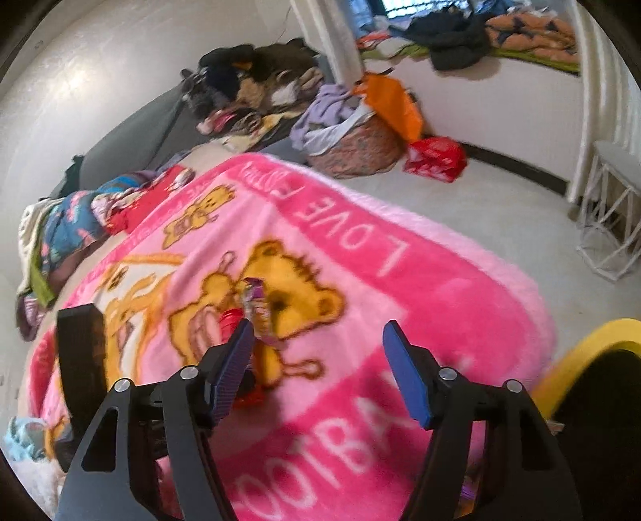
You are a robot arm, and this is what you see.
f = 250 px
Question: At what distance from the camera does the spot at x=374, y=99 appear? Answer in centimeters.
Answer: Its depth is about 108.5 cm.

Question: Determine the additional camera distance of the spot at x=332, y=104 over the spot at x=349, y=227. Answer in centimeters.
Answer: 87.5 cm behind.

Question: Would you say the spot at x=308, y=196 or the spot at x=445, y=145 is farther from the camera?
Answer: That's the spot at x=445, y=145.

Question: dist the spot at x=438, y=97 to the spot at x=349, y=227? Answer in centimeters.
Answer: Close to 137.8 cm.

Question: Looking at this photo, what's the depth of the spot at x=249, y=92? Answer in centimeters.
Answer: Roughly 124.7 cm from the viewpoint.

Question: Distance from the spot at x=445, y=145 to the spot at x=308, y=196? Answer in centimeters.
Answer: Best guess: 119.0 cm.

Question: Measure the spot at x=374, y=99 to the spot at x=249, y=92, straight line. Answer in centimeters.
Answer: Close to 78.8 cm.

